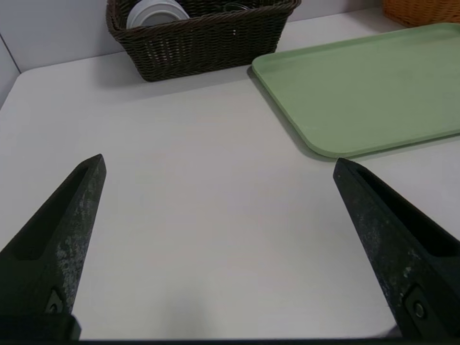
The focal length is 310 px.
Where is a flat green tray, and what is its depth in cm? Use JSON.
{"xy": [369, 81], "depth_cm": 44.1}
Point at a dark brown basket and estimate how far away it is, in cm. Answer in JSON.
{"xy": [206, 45], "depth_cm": 48.0}
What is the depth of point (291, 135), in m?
0.38
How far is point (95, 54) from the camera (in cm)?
63.5
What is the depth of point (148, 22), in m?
0.47
